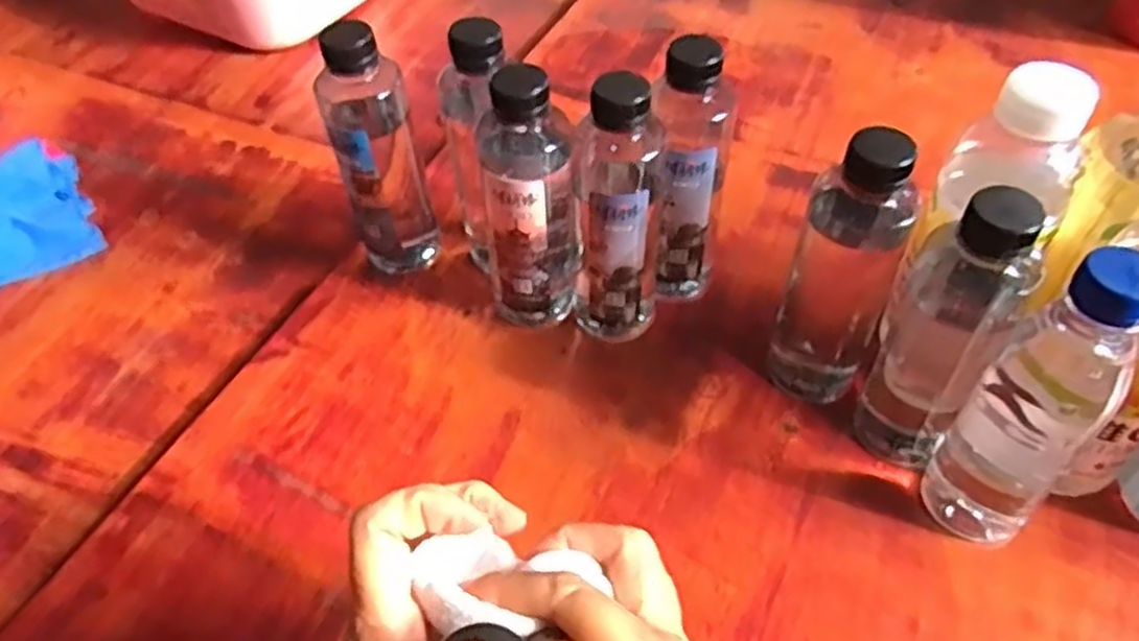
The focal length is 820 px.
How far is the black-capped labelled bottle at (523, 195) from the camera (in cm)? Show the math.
Opposite edges: (523, 62), (536, 328)
Actual size ≈ 16.3 cm
Apparent size = sqrt((536 - 523)^2 + (328 - 62)^2) = 266 px
Distance from the camera = focal length * actual size / apparent size = 820 * 16.3 / 266 = 50.2 cm
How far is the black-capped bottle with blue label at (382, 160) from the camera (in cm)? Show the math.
Opposite edges: (341, 20), (404, 272)
Actual size ≈ 17.1 cm
Apparent size = sqrt((404 - 341)^2 + (272 - 20)^2) = 260 px
Distance from the camera = focal length * actual size / apparent size = 820 * 17.1 / 260 = 53.9 cm
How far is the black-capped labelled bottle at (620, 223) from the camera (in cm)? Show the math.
Opposite edges: (620, 69), (619, 342)
Actual size ≈ 16.4 cm
Apparent size = sqrt((620 - 619)^2 + (342 - 69)^2) = 273 px
Distance from the camera = focal length * actual size / apparent size = 820 * 16.4 / 273 = 49.3 cm
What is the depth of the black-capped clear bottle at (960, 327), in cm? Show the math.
Opposite edges: (1027, 193), (865, 449)
Actual size ≈ 15.6 cm
Apparent size = sqrt((1027 - 865)^2 + (449 - 193)^2) = 303 px
Distance from the camera = focal length * actual size / apparent size = 820 * 15.6 / 303 = 42.2 cm
